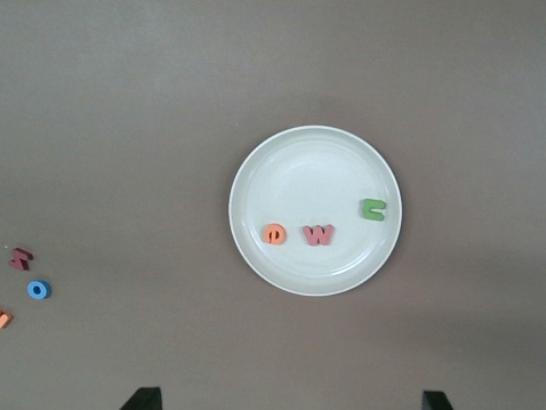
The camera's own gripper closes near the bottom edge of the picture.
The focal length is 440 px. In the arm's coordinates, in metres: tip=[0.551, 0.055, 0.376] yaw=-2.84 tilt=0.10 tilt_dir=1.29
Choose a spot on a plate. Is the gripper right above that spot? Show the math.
Plate: pixel (315, 209)
Where the gripper would land: (330, 226)
Error right in the image ≈ -0.018 m
Error up in the image ≈ 0.019 m
Image right, in the arm's axes = (cos(yaw), sin(yaw)) = (cos(-2.84), sin(-2.84)) = (-0.955, -0.297)
Image up, in the arm's axes = (-sin(yaw), cos(yaw)) = (0.297, -0.955)
Move = error right × image right + error up × image up = -0.018 × (-0.955, -0.297) + 0.019 × (0.297, -0.955) = (0.023, -0.013) m
Goal = tip + move = (0.551, 0.055) + (0.023, -0.013) = (0.574, 0.042) m
Distance to move = √(0.023² + (-0.013)²) = 0.026 m
Lined up (within 0.02 m)? 0.026 ≥ 0.02, so no
